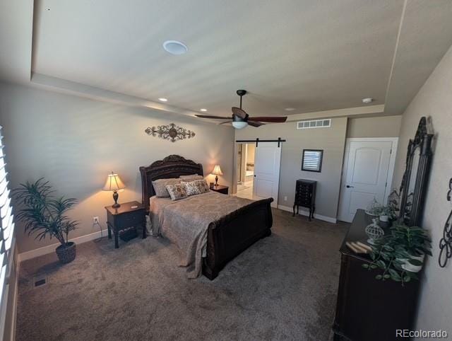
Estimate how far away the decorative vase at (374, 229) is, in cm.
187.7
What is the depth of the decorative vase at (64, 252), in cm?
263.1
